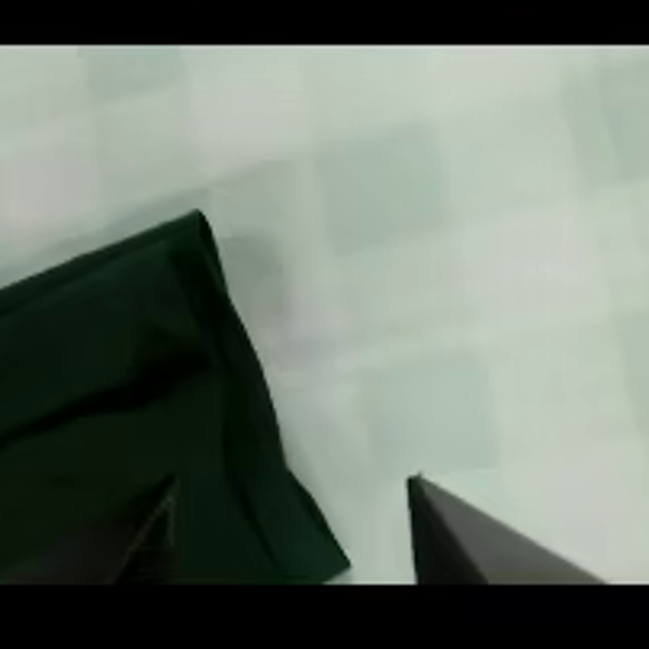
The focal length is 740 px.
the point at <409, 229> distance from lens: 24 centimeters
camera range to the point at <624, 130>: 24 centimeters
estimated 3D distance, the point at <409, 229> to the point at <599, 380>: 7 centimeters
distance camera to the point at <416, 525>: 19 centimeters
